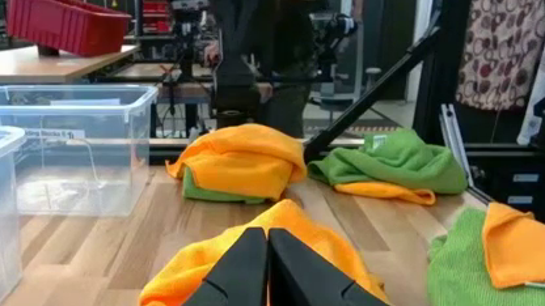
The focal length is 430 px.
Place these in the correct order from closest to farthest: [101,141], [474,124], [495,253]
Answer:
[495,253]
[101,141]
[474,124]

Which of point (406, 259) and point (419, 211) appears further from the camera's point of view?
point (419, 211)

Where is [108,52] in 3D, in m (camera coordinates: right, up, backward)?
(-0.838, 0.510, -2.110)

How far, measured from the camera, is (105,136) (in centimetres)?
50.7

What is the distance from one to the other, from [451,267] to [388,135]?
34.2 centimetres

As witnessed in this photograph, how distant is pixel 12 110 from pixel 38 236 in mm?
153

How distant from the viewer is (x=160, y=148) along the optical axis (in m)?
0.796

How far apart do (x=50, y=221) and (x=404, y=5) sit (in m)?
4.566

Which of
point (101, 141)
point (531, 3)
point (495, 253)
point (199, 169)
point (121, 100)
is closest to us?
point (495, 253)

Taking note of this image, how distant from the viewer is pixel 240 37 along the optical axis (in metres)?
0.447

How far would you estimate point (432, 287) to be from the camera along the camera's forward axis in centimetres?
38.6

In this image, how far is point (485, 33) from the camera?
349.0 cm

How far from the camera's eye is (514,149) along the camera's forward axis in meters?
0.850

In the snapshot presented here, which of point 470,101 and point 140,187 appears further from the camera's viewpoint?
point 470,101

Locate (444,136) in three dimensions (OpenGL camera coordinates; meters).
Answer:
(0.296, 0.027, -0.769)

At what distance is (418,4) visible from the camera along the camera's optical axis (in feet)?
15.633

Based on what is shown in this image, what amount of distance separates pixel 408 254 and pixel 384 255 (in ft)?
0.092

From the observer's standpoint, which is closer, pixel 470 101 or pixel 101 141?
pixel 101 141

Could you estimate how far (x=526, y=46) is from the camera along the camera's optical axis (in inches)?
115.76

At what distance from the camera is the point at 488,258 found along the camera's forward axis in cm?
38.7

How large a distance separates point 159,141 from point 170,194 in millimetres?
229

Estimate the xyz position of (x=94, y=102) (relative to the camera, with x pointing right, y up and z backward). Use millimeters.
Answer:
(-277, 79, -642)

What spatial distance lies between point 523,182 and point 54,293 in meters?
0.808
